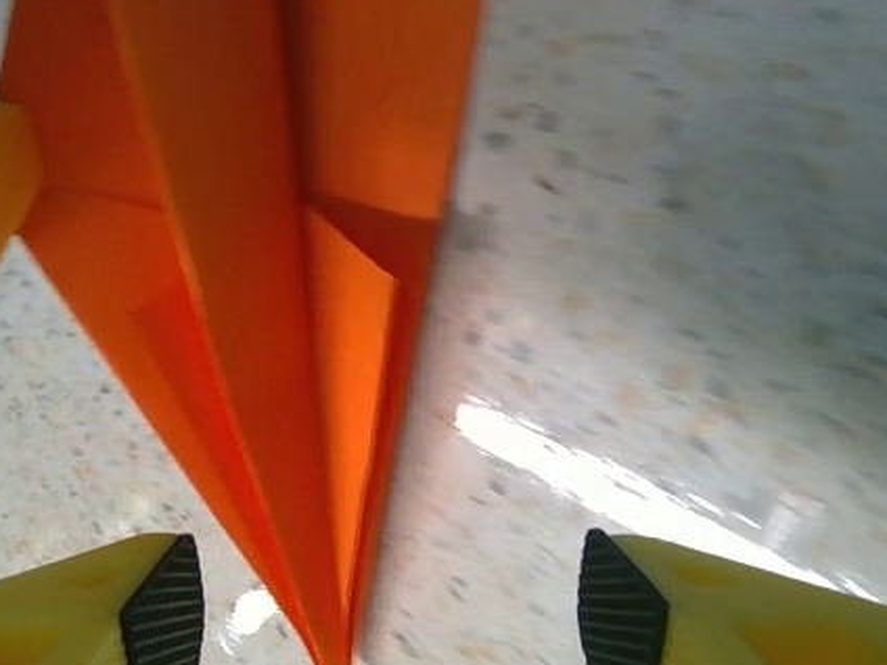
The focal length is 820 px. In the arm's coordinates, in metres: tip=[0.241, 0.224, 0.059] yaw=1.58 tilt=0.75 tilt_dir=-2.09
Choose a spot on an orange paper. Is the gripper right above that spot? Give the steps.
Orange paper: pixel (239, 57)
Where the gripper would land: (594, 451)
Offset right in the image: about -0.056 m
Offset up in the image: about 0.067 m
Image right, in the arm's axes = (cos(yaw), sin(yaw)) = (cos(1.58), sin(1.58)) = (-0.009, 1.000)
Image up, in the arm's axes = (-sin(yaw), cos(yaw)) = (-1.000, -0.009)
Move = offset right * image right + offset up * image up = -0.056 * (-0.009, 1.000) + 0.067 * (-1.000, -0.009) = (-0.066, -0.057) m
New position = tip + move = (0.241, 0.224) + (-0.066, -0.057) = (0.175, 0.167) m
Length of the move = sqrt((-0.066)^2 + (-0.057)^2) = 0.087 m
Lined up (within 0.02 m)? 0.087 >= 0.02, so no
